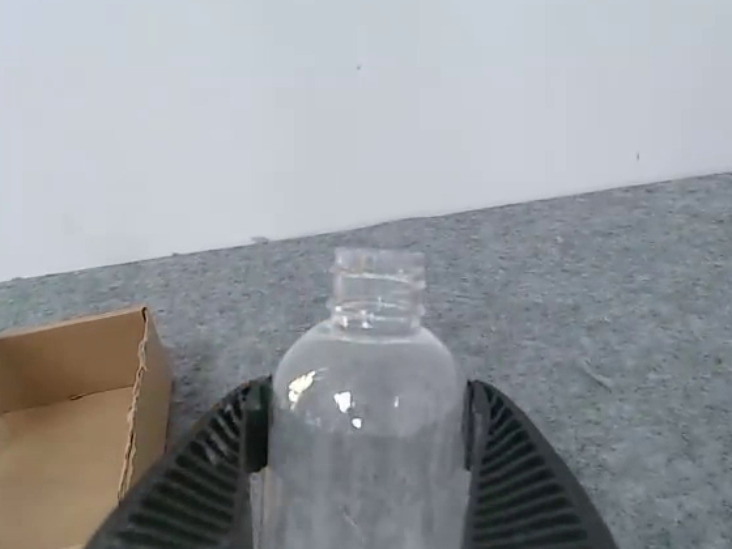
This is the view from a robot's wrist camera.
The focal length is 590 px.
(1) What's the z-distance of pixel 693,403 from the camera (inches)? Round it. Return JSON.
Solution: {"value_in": 10}
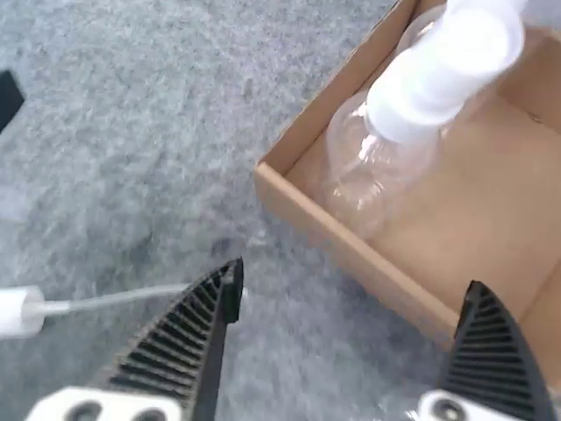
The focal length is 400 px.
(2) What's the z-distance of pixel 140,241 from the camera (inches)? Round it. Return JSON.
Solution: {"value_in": 10}
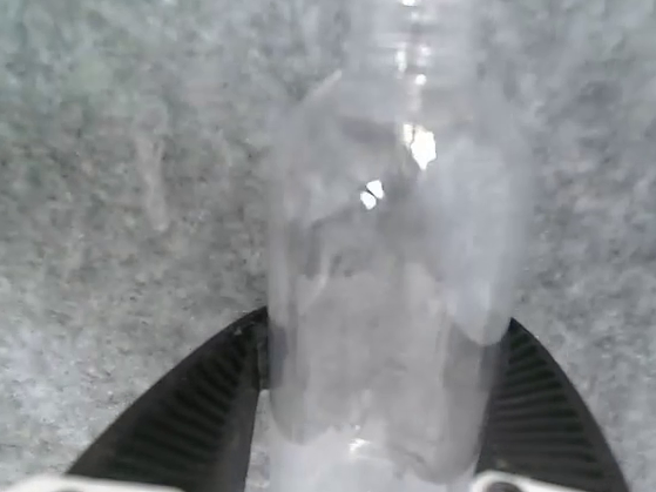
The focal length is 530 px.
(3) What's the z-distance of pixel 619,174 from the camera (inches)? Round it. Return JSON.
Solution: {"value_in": 5}
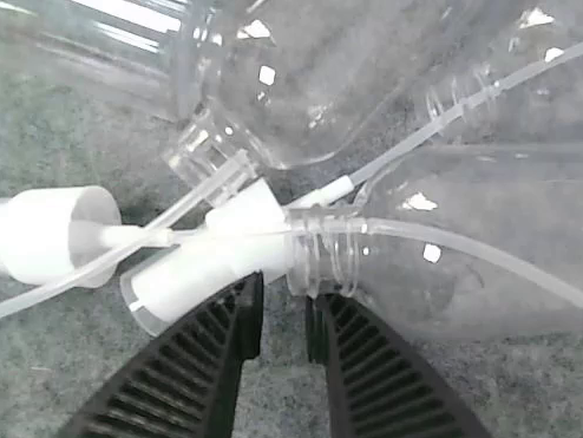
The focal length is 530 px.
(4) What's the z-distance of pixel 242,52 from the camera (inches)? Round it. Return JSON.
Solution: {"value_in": 6}
